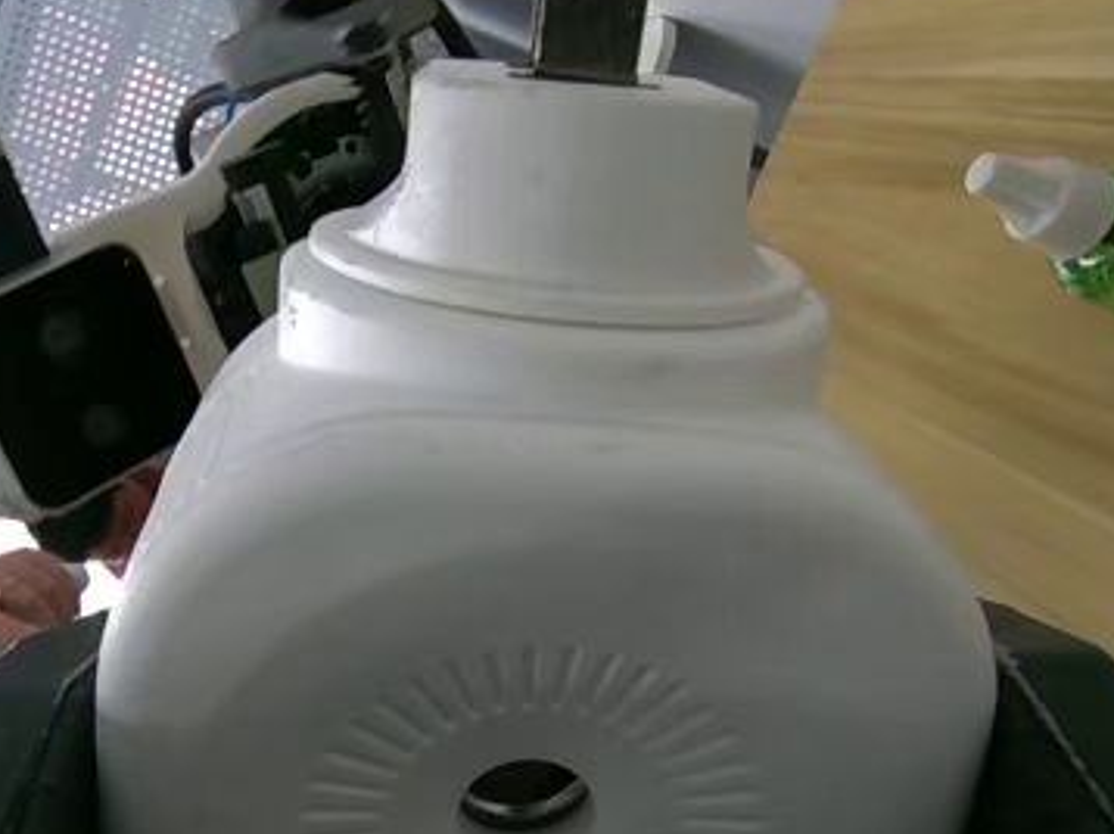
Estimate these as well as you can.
How much jaw opening does the white cap at pixel column 1059, row 206 require? Tell me briefly. Somewhere near 1.0 inches.
In the real world, how long is the white cap at pixel column 1059, row 206? Tell me briefly. It measures roughly 1.8 inches.
Quick one: depth of the white cap at pixel column 1059, row 206? Tell me briefly. Somewhere near 14.7 inches.
